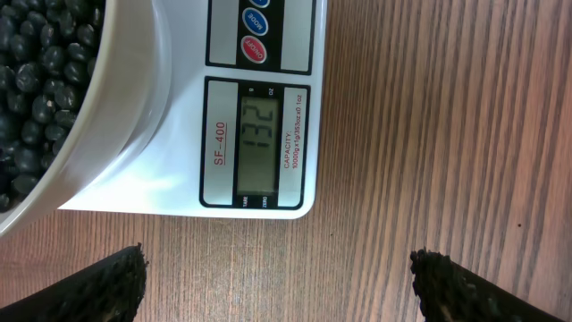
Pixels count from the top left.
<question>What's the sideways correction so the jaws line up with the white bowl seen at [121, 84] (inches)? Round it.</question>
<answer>left by 2 in</answer>
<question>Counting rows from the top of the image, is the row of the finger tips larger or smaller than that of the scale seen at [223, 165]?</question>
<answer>larger</answer>
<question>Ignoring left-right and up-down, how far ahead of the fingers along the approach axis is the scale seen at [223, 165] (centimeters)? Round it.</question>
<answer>7 cm</answer>
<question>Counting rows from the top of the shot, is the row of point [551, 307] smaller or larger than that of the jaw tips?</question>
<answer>larger</answer>
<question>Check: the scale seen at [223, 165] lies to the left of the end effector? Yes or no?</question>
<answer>yes</answer>
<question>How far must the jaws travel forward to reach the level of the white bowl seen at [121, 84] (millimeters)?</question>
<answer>11 mm</answer>
